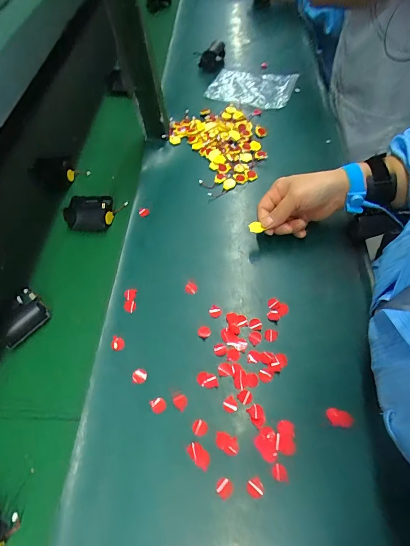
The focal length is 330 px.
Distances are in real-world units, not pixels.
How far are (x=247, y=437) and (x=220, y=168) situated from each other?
1.397 ft

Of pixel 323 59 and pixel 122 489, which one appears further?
pixel 323 59

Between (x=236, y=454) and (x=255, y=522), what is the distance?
0.059 meters

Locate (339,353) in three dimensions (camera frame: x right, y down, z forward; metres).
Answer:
(0.158, 0.095, 0.387)

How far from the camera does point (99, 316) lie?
50.8 cm

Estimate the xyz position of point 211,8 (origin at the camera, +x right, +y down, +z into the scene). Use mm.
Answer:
(18, -806, 1001)

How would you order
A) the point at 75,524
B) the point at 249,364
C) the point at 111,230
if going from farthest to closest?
the point at 111,230, the point at 249,364, the point at 75,524

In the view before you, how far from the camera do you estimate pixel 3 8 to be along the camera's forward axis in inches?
44.99

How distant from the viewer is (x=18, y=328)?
45.1cm

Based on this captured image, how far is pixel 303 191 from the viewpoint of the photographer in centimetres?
42.9

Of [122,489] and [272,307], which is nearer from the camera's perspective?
[122,489]

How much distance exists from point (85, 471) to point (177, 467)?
0.093 metres

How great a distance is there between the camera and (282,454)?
34.1 cm

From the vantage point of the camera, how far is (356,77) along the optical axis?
2.195ft

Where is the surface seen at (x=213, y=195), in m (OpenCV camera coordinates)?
(0.014, -0.130, 0.550)

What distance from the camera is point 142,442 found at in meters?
0.350

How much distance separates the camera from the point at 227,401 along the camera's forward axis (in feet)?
1.218

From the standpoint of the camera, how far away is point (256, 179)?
0.567 m

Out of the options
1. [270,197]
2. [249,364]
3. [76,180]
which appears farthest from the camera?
[76,180]

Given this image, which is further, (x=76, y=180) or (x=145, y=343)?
(x=76, y=180)

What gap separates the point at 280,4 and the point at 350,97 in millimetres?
405

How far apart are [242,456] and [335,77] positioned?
31.45 inches

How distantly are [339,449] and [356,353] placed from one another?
0.106 m
